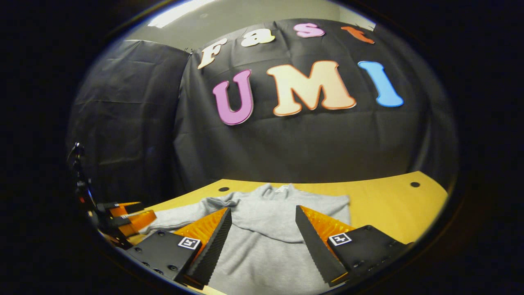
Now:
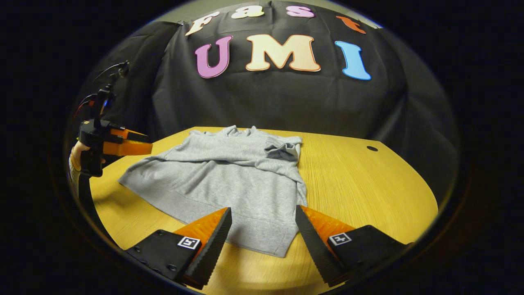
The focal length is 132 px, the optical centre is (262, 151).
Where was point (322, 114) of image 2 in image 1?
[363, 158]
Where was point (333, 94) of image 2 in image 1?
[371, 132]
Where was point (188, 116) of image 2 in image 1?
[215, 166]
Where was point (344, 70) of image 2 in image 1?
[378, 99]
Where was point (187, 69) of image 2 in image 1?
[207, 112]
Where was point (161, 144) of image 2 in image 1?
[187, 200]
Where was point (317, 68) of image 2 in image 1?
[353, 103]
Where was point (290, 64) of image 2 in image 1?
[323, 103]
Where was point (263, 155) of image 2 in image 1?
hidden
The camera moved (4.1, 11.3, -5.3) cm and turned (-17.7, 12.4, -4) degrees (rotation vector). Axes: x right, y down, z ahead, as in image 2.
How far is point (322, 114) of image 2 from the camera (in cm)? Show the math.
Match in image 1: (363, 158)
Lens distortion: too large to triangulate
Depth by eye ≈ 57.7 cm
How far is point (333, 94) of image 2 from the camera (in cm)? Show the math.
Match in image 1: (371, 132)
Lens distortion: too large to triangulate
Depth by eye ≈ 51.4 cm
